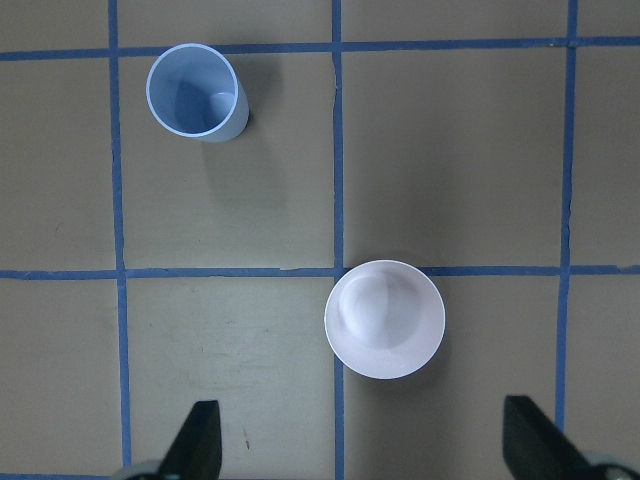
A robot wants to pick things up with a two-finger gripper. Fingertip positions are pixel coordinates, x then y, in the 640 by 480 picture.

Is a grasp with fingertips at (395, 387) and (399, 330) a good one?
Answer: Yes

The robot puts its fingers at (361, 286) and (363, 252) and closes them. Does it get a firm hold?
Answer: Yes

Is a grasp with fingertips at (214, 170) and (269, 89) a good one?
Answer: No

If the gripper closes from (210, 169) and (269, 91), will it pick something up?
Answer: No

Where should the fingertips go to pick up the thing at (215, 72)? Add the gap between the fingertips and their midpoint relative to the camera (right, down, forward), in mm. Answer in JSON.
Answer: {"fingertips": [[170, 136], [231, 59]], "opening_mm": 90, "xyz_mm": [-112, -132, 427]}

